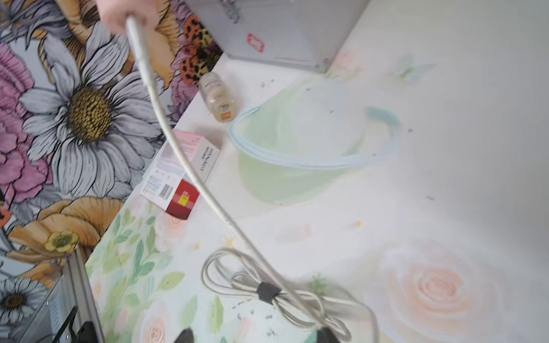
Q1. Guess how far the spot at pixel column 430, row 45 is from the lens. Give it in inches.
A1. ~13.2 inches.

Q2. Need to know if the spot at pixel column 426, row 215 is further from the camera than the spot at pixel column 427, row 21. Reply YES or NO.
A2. NO.

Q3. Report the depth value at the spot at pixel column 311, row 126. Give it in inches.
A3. ~14.7 inches.

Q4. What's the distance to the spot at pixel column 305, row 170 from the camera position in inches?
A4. ~13.6 inches.

